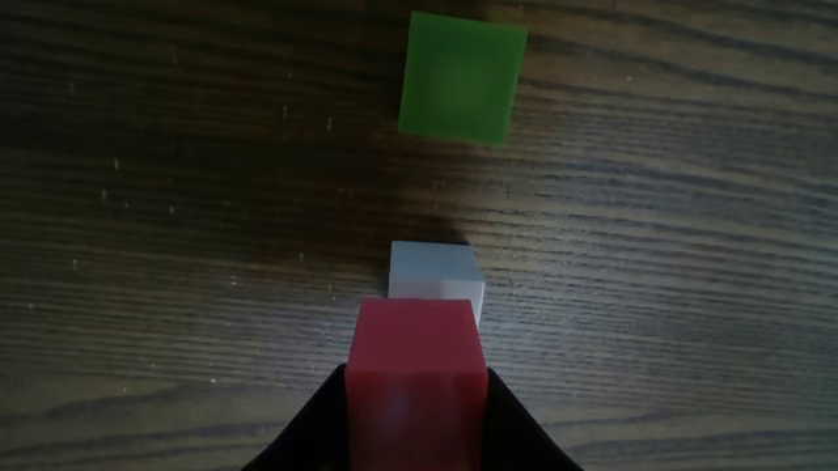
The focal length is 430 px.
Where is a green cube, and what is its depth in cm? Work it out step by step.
Location: (461, 76)
Edges: (405, 71), (516, 87)
Size in the image = √((516 - 405)² + (87 - 71)²) = 112 px
Physical size ≈ 2.6 cm
Distance from the camera = focal length × physical size / size in the image = 430 × 2.6 / 112 = 10.0 cm
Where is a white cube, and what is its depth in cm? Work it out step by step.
Location: (435, 278)
Edges: (389, 278), (485, 286)
Size in the image = √((485 - 389)² + (286 - 278)²) = 96 px
Physical size ≈ 2.6 cm
Distance from the camera = focal length × physical size / size in the image = 430 × 2.6 / 96 = 11.6 cm
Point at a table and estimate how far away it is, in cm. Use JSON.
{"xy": [159, 196], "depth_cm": 12.9}
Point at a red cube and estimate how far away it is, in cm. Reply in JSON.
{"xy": [417, 381], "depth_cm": 7.6}
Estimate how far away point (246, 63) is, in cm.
11.7
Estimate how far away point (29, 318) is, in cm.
14.2
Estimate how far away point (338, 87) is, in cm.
12.0
